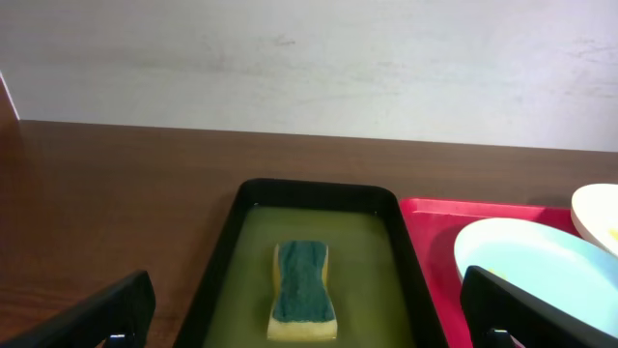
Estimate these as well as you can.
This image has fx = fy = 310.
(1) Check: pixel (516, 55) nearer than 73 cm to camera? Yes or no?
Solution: Yes
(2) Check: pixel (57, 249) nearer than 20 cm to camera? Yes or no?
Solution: No
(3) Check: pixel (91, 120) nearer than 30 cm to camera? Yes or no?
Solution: No
